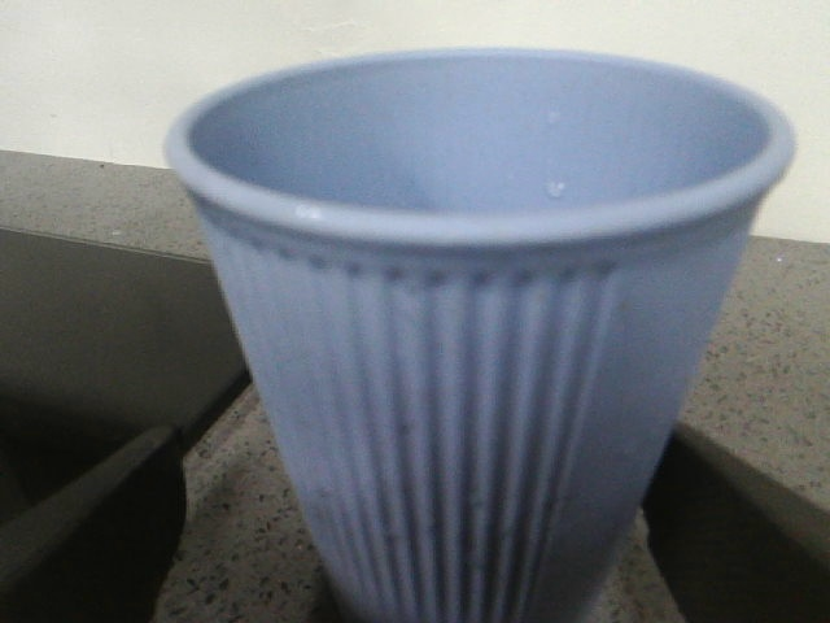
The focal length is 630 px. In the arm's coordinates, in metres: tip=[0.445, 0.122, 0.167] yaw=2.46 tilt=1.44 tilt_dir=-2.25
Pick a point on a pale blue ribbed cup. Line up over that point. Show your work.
Pale blue ribbed cup: at (476, 247)
Spot straight below the gripper: (432, 620)
Gap right in the picture ≈ 0.006 m
Gap up in the picture ≈ -0.033 m, after correcting for the viewing angle (in raw pixels, the point is above the landing spot)
Picture right, in the arm's axes = (cos(yaw), sin(yaw)) = (cos(2.46), sin(2.46)) = (-0.777, 0.630)
Picture up, in the arm's axes = (-sin(yaw), cos(yaw)) = (-0.630, -0.777)
Move = gap right · picture right + gap up · picture up = 0.006 · (-0.777, 0.630) + (-0.033) · (-0.630, -0.777) = (0.016, 0.029) m
Target = tip + move = (0.445, 0.122) + (0.016, 0.029) = (0.461, 0.151) m
Length of the move = √(0.016² + 0.029²) = 0.033 m
Lined up to begin with (within 0.02 m)? 0.033 ≥ 0.02, so no
